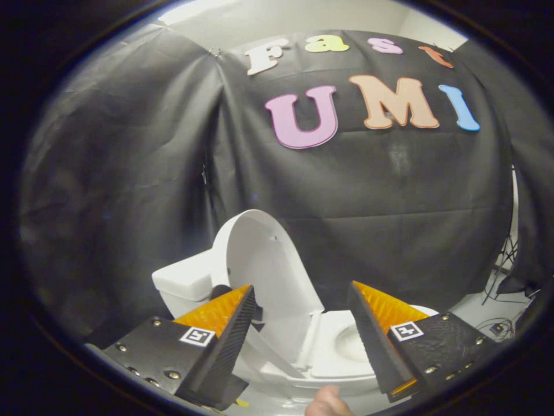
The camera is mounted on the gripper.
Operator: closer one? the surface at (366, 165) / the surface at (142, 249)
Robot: The surface at (142, 249)
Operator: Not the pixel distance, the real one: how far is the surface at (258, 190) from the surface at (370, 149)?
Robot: Roughly 500 mm
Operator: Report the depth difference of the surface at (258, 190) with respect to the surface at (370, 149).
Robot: Roughly 168 mm
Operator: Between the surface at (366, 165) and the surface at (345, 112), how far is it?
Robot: Roughly 267 mm
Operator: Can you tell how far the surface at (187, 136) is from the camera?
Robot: Roughly 621 mm
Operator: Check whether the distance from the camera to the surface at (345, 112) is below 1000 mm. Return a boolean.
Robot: True
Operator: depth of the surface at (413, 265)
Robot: Roughly 595 mm
